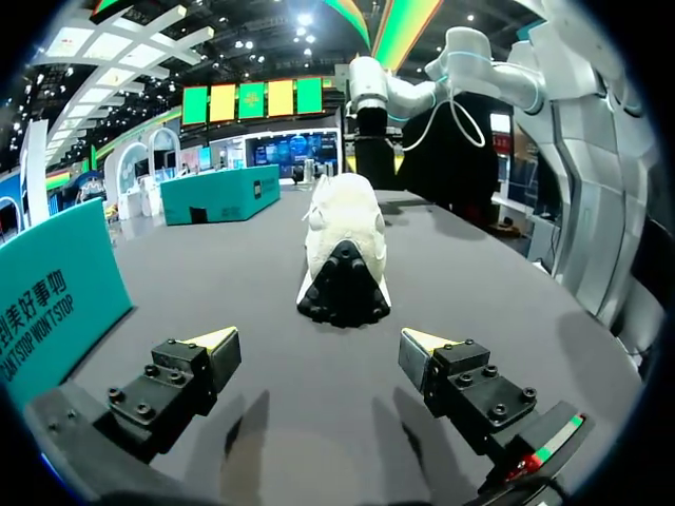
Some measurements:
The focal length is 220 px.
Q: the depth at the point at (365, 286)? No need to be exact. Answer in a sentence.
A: From the viewpoint of this photo, the point at (365, 286) is 18cm away.
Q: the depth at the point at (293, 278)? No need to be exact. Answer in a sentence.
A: From the viewpoint of this photo, the point at (293, 278) is 28cm away.
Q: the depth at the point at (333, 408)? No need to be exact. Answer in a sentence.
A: From the viewpoint of this photo, the point at (333, 408) is 12cm away.
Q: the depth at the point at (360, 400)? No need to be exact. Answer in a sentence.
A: From the viewpoint of this photo, the point at (360, 400) is 12cm away.
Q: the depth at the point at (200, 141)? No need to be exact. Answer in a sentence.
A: From the viewpoint of this photo, the point at (200, 141) is 502cm away.
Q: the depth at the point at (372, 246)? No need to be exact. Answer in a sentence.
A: From the viewpoint of this photo, the point at (372, 246) is 17cm away.
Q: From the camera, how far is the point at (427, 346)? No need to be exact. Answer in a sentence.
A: The distance from the camera to the point at (427, 346) is 8cm.
